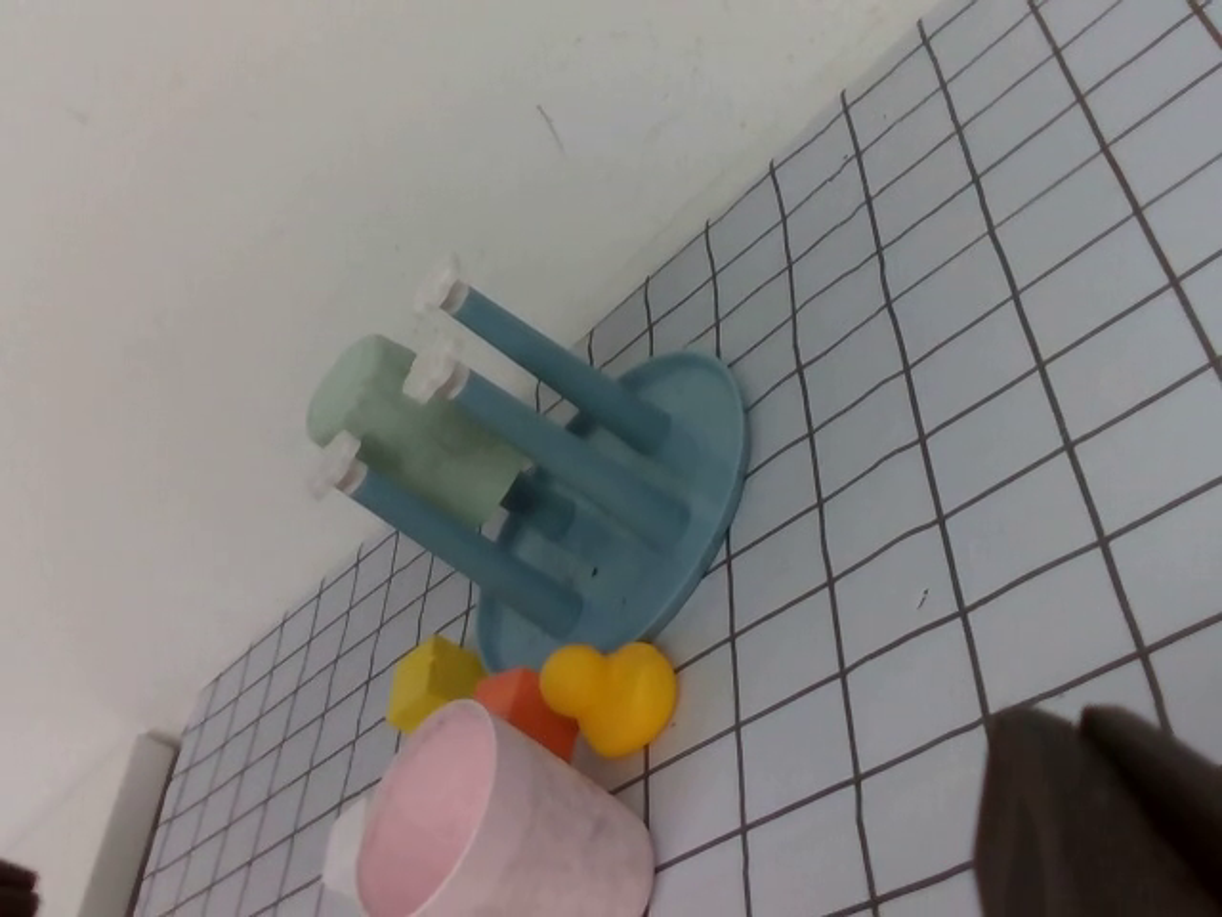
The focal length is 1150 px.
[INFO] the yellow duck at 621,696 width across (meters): 0.047
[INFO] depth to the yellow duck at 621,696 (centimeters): 41.9
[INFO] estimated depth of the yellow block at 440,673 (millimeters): 523
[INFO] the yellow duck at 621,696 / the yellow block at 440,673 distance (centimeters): 13.1
